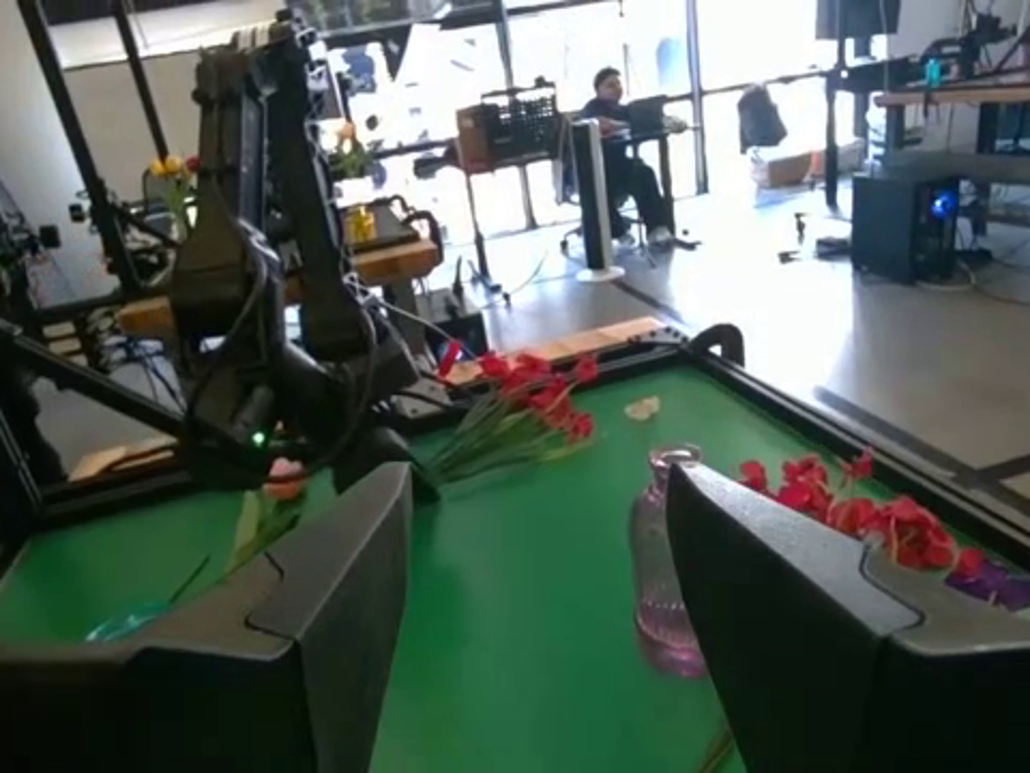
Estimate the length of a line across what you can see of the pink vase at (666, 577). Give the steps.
Physical size: about 12.2 cm
Edges: (664, 447), (668, 671)
Apparent size = sqrt((668 - 664)^2 + (671 - 447)^2) = 224 px
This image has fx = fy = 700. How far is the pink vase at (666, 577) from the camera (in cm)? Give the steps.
Depth = focal length * physical size / apparent size = 700 * 12.2 / 224 = 38.1 cm
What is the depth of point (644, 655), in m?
0.386
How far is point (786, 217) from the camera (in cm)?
381.7
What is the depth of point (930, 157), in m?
3.047
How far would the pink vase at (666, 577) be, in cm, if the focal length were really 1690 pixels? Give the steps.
Depth = focal length * physical size / apparent size = 1690 * 12.2 / 224 = 92.0 cm
